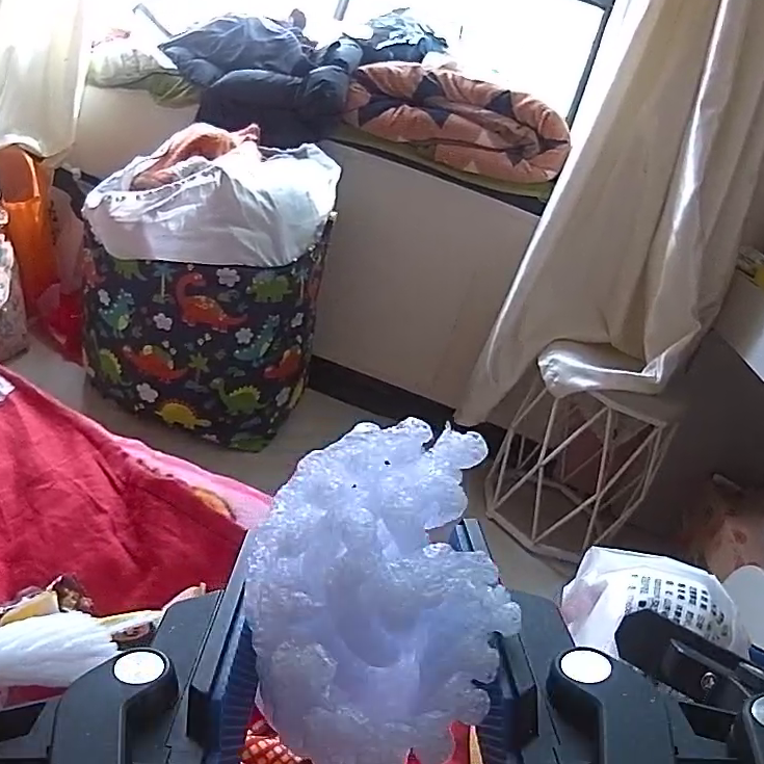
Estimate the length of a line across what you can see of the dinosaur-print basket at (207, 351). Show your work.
Real span: about 50.7 cm
Edge pixels: (83, 336), (312, 332)
Span in pixels = sqrt((312 - 83)^2 + (336 - 332)^2) = 229 px
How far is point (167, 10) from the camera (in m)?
1.715
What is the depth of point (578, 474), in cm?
148.0
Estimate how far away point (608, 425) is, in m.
1.229
